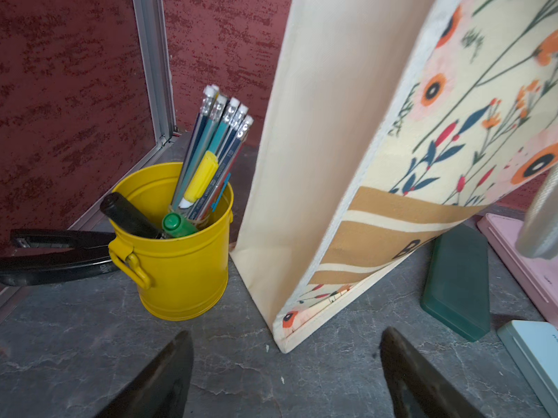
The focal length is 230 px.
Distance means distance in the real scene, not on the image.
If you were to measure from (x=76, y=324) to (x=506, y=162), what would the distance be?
0.356 m

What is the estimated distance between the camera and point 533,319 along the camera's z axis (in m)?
0.311

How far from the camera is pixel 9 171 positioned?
0.857 feet

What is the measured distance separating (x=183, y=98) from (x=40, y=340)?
43.5 cm

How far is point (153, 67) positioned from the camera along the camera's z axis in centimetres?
44.2

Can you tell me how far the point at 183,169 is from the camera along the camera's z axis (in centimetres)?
20.3

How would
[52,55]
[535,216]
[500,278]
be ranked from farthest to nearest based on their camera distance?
[500,278]
[52,55]
[535,216]

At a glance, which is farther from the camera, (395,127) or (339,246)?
(339,246)

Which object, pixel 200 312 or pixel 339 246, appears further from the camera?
pixel 200 312

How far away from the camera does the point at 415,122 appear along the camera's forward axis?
11.3 cm

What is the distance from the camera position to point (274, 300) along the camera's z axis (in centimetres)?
24.4

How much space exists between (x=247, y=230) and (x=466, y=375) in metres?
0.280

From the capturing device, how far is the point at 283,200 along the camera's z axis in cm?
21.3

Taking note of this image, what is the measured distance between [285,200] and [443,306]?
23.6cm

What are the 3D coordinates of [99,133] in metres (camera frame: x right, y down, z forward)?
(-0.276, -0.109, 0.371)

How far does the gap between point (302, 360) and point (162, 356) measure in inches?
7.59

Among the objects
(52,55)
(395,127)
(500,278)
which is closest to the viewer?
(395,127)

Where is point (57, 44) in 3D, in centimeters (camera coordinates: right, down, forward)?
(-25.8, -18.1, 28.2)

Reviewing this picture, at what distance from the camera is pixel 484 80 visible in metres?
0.105

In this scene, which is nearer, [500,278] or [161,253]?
[161,253]

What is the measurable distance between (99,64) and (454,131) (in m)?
0.445

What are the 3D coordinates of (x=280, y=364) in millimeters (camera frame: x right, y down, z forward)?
(2, 141, 228)

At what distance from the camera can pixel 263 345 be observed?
237 millimetres
